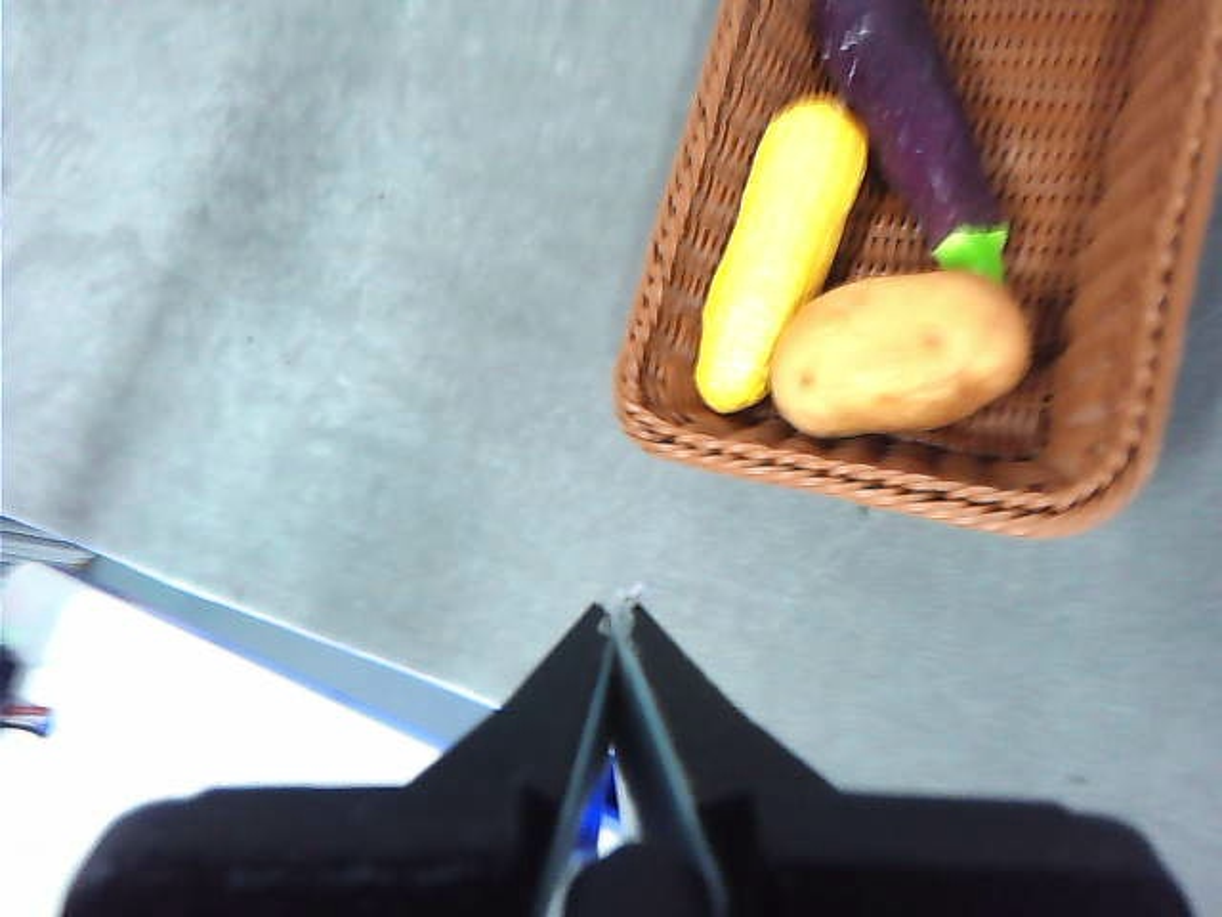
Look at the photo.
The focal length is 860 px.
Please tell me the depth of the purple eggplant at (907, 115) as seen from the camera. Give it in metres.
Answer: 0.345 m
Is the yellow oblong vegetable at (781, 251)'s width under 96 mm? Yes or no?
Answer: yes
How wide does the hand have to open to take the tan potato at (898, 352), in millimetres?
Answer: 58 mm
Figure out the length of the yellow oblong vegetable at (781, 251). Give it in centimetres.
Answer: 13.7 cm
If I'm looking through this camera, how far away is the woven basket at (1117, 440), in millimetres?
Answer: 269 mm
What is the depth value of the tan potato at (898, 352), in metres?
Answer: 0.306 m
